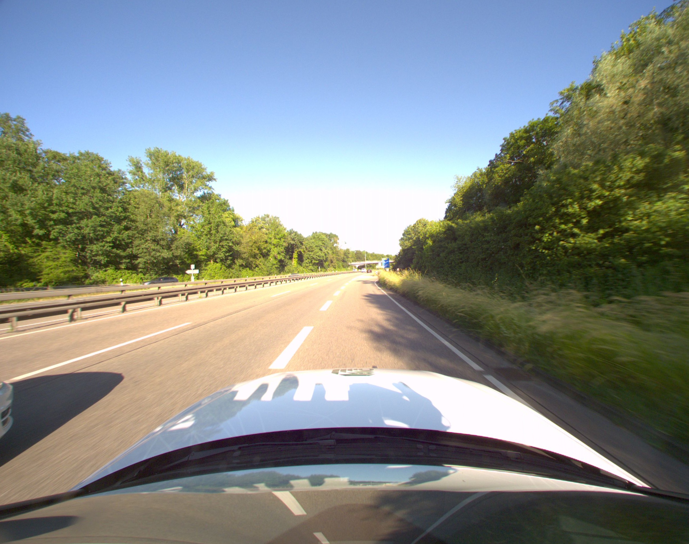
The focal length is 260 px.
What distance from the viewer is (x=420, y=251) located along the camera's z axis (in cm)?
2837

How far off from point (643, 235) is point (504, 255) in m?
5.12

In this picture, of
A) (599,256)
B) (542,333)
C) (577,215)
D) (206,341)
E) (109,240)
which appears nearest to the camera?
(542,333)

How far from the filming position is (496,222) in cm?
1266

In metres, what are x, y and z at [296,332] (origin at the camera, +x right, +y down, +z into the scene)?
(-1.29, 1.51, 6.34)

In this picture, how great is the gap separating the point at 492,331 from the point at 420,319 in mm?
2718

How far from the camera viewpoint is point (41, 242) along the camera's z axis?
33.4 m

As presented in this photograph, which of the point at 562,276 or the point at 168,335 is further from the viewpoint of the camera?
the point at 562,276

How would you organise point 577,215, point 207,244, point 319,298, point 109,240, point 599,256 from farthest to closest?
point 207,244
point 109,240
point 319,298
point 577,215
point 599,256

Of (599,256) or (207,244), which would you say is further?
(207,244)

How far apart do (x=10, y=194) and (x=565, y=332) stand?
166 feet

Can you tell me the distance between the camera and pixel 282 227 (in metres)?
79.9

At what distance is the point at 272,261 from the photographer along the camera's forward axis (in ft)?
260

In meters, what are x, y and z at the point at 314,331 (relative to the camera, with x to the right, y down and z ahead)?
(-0.86, 1.50, 6.41)

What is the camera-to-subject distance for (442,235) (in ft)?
73.5

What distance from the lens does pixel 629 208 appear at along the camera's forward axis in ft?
25.2

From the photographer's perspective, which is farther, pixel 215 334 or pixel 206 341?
pixel 215 334

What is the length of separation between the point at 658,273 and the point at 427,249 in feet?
61.7

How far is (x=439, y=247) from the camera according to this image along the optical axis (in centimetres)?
2192

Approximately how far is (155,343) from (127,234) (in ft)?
145

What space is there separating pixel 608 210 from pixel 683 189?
1.58m

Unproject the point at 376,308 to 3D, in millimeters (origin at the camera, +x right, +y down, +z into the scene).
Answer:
(1063, 1473, 10068)

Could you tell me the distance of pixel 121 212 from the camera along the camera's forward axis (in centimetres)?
3786
